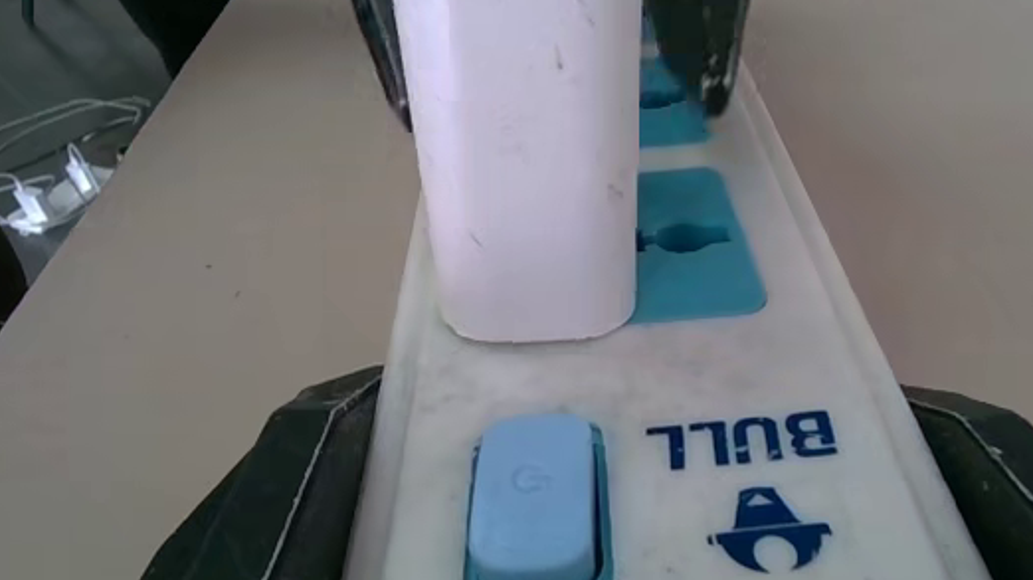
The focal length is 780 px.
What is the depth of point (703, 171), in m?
0.11
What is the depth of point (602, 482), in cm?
7.5
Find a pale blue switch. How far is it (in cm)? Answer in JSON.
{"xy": [533, 495], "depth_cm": 7.0}
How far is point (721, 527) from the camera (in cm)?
7.1
